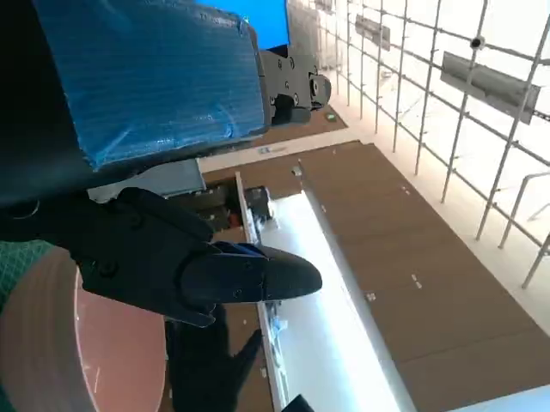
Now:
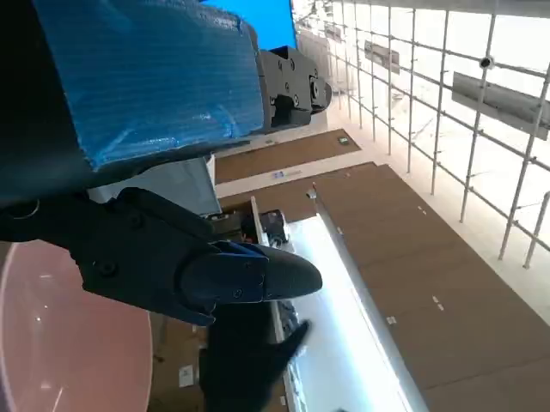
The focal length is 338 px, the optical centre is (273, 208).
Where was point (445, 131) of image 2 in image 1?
[432, 112]
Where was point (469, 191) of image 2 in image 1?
[452, 173]
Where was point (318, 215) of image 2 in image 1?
[303, 192]
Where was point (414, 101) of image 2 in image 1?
[403, 80]
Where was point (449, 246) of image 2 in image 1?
[430, 226]
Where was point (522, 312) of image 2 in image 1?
[495, 291]
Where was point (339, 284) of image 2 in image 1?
[322, 261]
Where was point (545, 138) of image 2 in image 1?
[528, 123]
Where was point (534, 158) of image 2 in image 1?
[517, 142]
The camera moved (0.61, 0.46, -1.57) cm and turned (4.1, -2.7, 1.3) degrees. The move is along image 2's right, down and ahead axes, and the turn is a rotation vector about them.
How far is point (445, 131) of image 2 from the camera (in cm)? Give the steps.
Match in image 1: (432, 112)
Lens distortion: small
Without the rotation = (432, 112) rotated by (-4.1, 2.7, -1.3) degrees = (447, 132)
Parallax in x = 447 - 445 = 2 px, too small to triangulate
Depth by eye ~ 350.0 cm
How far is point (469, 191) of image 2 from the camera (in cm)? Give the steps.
Match in image 1: (452, 173)
Lens distortion: small
Without the rotation = (452, 173) rotated by (-4.1, 2.7, -1.3) degrees = (471, 192)
Parallax in x = 471 - 469 = 2 px, too small to triangulate
Depth by eye ~ 331.6 cm
